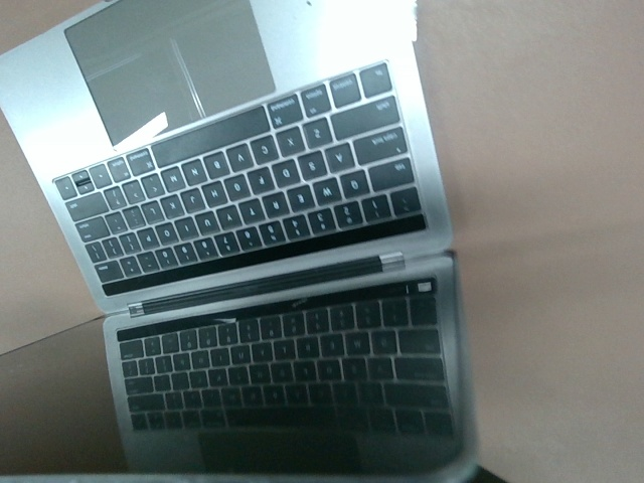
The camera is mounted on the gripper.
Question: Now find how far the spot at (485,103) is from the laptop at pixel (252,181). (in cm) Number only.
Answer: 15.2

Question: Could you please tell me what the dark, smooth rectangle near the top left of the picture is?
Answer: It is the trackpad of a laptop.

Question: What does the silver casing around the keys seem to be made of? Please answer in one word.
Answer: Metal

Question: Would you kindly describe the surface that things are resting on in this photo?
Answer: They are resting on a plain, brownish surface.

